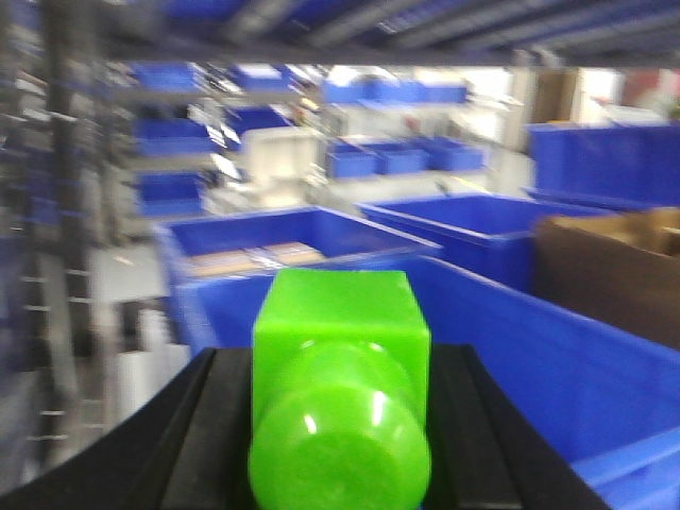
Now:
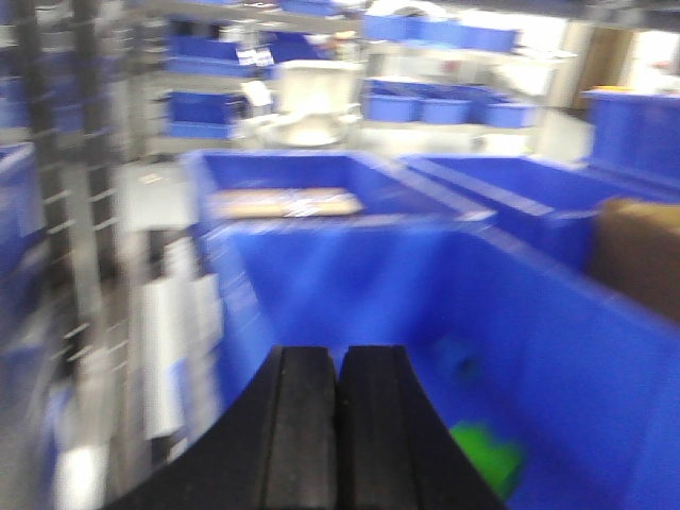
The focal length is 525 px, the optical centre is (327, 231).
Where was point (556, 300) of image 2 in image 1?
[495, 307]
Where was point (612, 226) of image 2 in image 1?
[548, 241]
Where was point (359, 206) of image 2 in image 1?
[325, 254]
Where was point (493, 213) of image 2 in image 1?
[443, 243]
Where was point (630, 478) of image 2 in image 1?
[579, 458]
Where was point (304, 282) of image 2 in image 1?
hidden
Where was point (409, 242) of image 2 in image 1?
hidden
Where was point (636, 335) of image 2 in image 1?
[561, 325]
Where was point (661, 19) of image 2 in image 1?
[583, 59]
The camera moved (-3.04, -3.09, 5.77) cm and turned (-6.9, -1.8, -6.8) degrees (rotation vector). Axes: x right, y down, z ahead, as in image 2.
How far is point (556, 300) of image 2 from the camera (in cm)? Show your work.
Same point in image 1: (495, 307)
Lens distortion: small
Corrected for the turn = (495, 307) rotated by (6.9, 1.8, 6.8) degrees = (505, 264)
Parallax in x = 505 - 556 = -51 px
Pixels from centre = 505 - 327 = 178 px
Depth = (focal length × move right - pixels from centre × move ahead) / parallax = (525 × (-3.04) - 178 × 5.77) / (-51) = (-1596 - 1027.06) / (-51) = -2623.06 / (-51) = 51.4 cm
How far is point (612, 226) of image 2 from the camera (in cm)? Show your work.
Same point in image 1: (548, 241)
Lens distortion: small
Corrected for the turn = (548, 241) rotated by (6.9, 1.8, 6.8) degrees = (569, 205)
Parallax in x = 569 - 612 = -43 px
Pixels from centre = 569 - 327 = 242 px
Depth = (focal length × move right - pixels from centre × move ahead) / parallax = (525 × (-3.04) - 242 × 5.77) / (-43) = (-1596 - 1396.34) / (-43) = -2992.34 / (-43) = 69.6 cm
